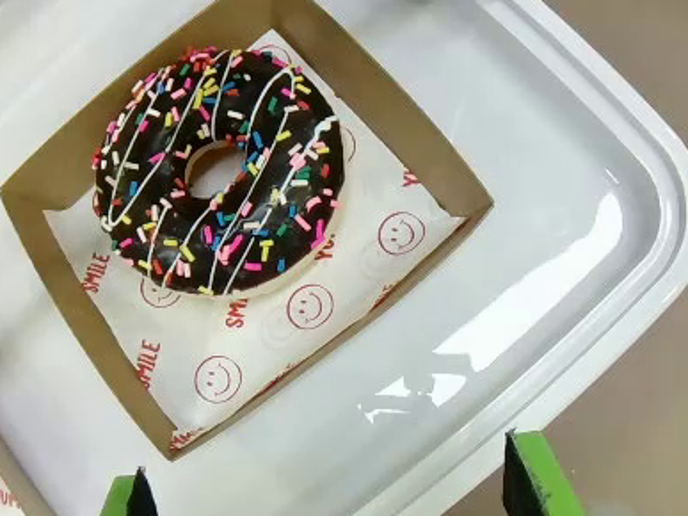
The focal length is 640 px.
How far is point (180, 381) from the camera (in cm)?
24.6
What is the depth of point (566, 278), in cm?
22.8
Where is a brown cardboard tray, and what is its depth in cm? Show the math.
Position in the image: (57, 177)
Opposite edges: (75, 332), (394, 81)
Span in the image = √((394 - 75)² + (332 - 81)²) = 406 px
Actual span ≈ 14.9 cm
Distance from the camera = focal length × actual span / span in the image = 640 × 14.9 / 406 = 23.5 cm
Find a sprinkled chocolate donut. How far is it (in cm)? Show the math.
Position in the image: (230, 242)
Opposite edges: (96, 171), (342, 171)
Span in the image = 342 - 96 = 246 px
Actual span ≈ 8.9 cm
Distance from the camera = focal length × actual span / span in the image = 640 × 8.9 / 246 = 23.2 cm
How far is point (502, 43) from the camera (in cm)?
23.4
